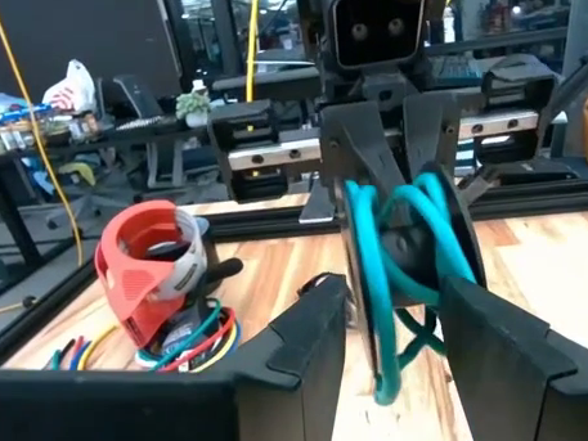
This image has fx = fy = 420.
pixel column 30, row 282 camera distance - 2693 mm
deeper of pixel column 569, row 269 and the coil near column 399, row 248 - pixel column 569, row 269
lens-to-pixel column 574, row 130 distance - 1398 mm
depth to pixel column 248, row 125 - 218 mm
